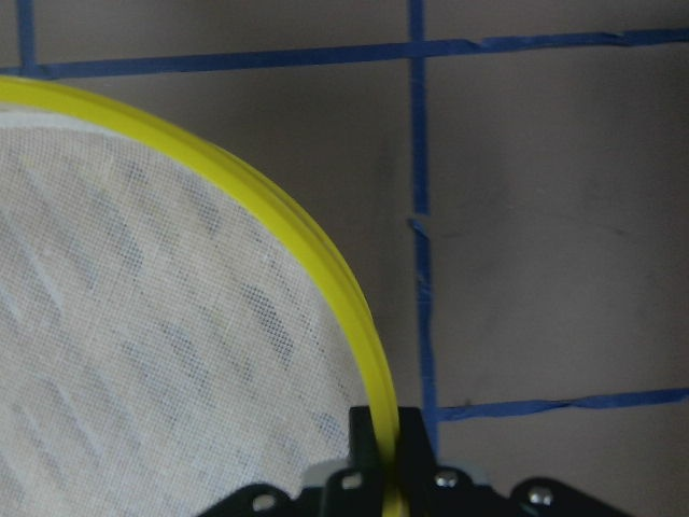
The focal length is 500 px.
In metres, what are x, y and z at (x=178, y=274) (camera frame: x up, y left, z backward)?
(-0.005, 0.058, -0.174)

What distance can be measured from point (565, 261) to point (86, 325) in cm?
28.9

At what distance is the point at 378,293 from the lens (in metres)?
0.335

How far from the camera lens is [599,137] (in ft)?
1.082

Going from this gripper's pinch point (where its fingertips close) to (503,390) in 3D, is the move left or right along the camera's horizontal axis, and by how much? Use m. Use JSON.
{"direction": "right", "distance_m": 0.096}

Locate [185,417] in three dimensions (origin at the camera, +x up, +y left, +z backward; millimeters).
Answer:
(-57, 58, -179)

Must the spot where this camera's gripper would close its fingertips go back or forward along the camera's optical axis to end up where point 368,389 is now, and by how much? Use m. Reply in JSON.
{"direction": "back", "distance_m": 0.020}

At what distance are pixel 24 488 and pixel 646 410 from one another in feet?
1.210

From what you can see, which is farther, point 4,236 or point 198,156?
point 4,236

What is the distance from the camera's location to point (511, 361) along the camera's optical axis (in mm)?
343

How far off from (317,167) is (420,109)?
0.077 metres

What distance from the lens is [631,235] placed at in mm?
337

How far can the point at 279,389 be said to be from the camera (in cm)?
17.6

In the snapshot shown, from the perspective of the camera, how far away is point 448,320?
1.111ft

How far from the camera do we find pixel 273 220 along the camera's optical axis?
0.134m

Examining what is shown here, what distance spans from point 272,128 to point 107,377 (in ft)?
0.637

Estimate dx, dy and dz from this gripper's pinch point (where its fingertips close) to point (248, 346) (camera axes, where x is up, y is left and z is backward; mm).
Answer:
(27, 46, -16)

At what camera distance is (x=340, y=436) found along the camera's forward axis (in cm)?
16.9

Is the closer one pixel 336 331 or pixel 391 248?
pixel 336 331

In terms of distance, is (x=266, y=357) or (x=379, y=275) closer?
(x=266, y=357)

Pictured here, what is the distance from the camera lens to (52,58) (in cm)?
31.5

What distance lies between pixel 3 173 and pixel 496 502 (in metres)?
0.176

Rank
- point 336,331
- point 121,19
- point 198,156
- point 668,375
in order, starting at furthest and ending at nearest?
point 668,375 → point 121,19 → point 336,331 → point 198,156

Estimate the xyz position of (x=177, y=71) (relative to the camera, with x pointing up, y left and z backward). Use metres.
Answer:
(0.119, 0.108, -0.318)

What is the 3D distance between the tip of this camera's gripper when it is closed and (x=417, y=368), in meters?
0.186

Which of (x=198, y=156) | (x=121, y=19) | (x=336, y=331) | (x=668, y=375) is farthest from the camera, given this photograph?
(x=668, y=375)
